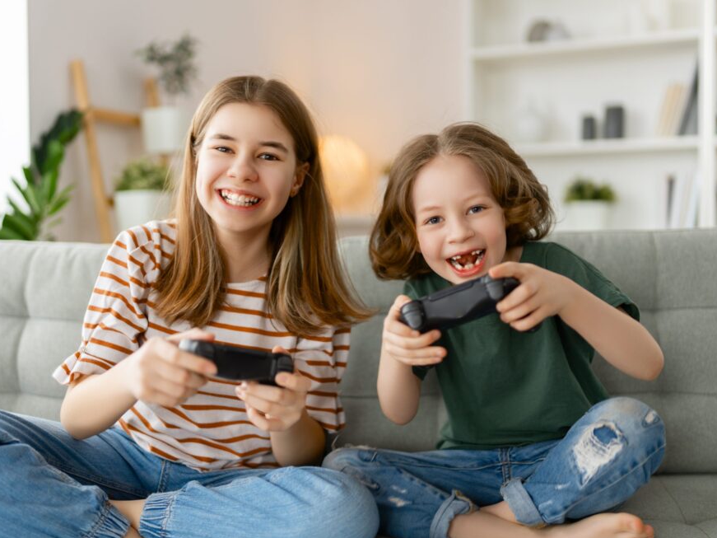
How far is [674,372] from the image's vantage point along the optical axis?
55.4 inches

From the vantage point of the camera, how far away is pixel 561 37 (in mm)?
3652

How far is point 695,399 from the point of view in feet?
4.58

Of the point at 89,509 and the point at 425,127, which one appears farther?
the point at 425,127

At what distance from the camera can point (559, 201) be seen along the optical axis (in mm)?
3753

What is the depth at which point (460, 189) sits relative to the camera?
127 centimetres

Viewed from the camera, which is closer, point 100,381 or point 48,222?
point 100,381

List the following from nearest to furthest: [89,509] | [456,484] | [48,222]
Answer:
[89,509]
[456,484]
[48,222]

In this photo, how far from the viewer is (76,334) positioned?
5.07 ft

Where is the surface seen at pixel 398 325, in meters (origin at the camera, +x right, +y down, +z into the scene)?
(0.06, 0.08, 1.12)

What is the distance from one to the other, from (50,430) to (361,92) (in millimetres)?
3231

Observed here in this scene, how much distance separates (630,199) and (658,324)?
2.38 meters

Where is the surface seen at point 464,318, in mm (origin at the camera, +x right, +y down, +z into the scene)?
(137, 64, 1048)

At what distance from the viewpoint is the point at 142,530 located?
1091mm

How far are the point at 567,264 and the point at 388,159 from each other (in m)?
2.93

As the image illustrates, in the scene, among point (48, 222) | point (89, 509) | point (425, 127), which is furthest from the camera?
point (425, 127)

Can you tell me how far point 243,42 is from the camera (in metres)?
3.69

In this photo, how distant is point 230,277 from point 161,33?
2145mm

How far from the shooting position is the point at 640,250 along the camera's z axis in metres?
1.44

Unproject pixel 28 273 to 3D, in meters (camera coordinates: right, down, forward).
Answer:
(-0.66, 0.01, 1.60)

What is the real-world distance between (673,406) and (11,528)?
1.05m

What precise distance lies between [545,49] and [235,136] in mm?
2647

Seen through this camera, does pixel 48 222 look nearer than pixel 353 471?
No
